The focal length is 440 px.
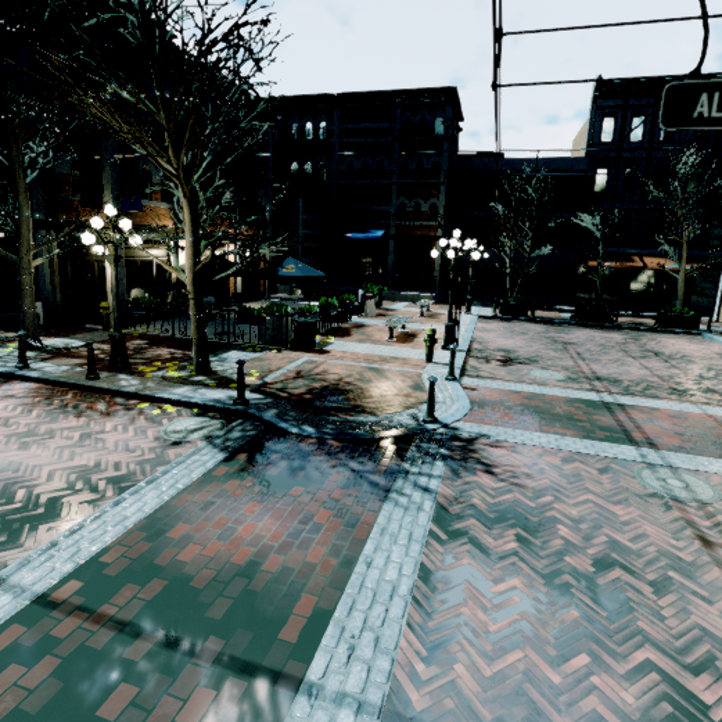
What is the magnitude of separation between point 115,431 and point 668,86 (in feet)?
29.2

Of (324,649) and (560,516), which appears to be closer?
(324,649)

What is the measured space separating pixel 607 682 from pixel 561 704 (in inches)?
18.1

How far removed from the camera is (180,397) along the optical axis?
28.7 ft

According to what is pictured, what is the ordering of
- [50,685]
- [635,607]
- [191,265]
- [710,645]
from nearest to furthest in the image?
[50,685], [710,645], [635,607], [191,265]

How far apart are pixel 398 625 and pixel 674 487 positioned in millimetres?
4827

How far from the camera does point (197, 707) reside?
323cm

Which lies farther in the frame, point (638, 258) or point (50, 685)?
point (638, 258)

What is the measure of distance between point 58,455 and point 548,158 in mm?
28744

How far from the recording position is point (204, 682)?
3.40 m

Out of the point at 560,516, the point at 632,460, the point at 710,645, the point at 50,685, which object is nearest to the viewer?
the point at 50,685

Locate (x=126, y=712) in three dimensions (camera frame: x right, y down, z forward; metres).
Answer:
(-1.57, 2.35, 3.18)

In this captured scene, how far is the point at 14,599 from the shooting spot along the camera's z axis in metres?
4.06

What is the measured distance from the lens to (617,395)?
1046cm

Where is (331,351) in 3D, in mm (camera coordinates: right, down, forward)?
(-862, -321, 13162)

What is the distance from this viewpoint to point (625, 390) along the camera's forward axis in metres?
11.0

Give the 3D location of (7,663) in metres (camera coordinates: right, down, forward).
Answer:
(-2.62, 2.22, 3.49)

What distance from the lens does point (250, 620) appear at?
394cm

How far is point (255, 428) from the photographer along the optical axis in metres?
7.78

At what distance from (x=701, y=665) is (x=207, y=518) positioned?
480 cm

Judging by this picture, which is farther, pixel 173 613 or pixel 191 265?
pixel 191 265

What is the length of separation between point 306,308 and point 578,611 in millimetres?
10801

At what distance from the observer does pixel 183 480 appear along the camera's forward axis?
19.9 ft
